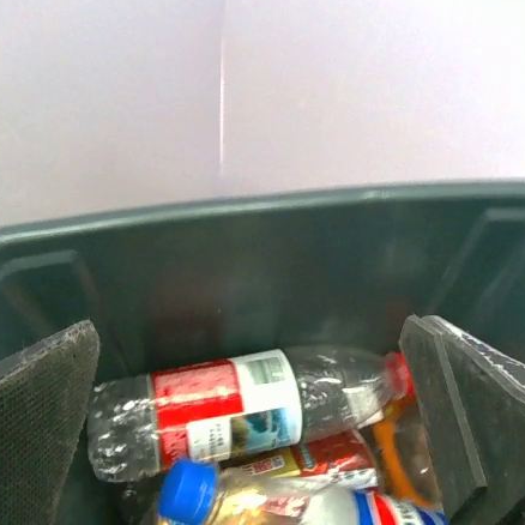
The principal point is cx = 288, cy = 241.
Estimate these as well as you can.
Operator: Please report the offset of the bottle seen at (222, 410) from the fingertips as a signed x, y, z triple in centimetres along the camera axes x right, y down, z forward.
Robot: (-3.4, 8.2, 17.6)
